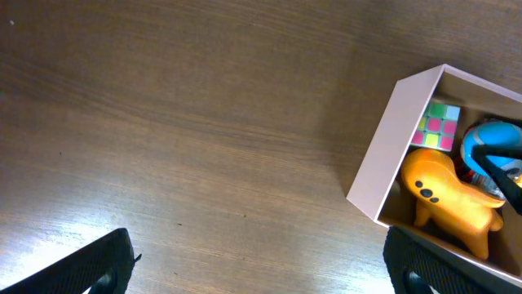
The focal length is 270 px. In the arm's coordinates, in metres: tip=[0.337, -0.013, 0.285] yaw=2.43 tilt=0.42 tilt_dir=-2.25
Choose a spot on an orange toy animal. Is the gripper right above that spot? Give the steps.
Orange toy animal: at (453, 203)
Spot straight below the gripper: (265, 163)
Gap right in the picture: about 0.233 m
Gap up in the picture: about -0.041 m
Picture right, in the arm's axes = (cos(yaw), sin(yaw)) = (cos(2.43), sin(2.43)) = (-0.757, 0.653)
Picture up, in the arm's axes = (-sin(yaw), cos(yaw)) = (-0.653, -0.757)
Move = gap right * picture right + gap up * picture up = 0.233 * (-0.757, 0.653) + (-0.041) * (-0.653, -0.757) = (-0.150, 0.183) m
Goal = tip + move = (0.337, -0.013) + (-0.150, 0.183) = (0.187, 0.170) m
Length of the move = sqrt((-0.150)^2 + 0.183^2) = 0.237 m
Lined up (within 0.02 m)? 0.237 >= 0.02, so no
